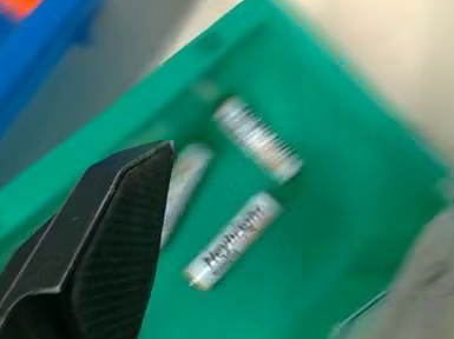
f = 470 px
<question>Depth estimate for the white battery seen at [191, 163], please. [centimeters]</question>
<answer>I'd say 21 cm.</answer>
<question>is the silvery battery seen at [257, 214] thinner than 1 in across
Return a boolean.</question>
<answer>true</answer>
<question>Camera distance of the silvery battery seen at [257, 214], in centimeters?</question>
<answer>21 cm from the camera.</answer>
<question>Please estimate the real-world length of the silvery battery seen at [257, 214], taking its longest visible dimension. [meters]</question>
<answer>0.05 m or so.</answer>
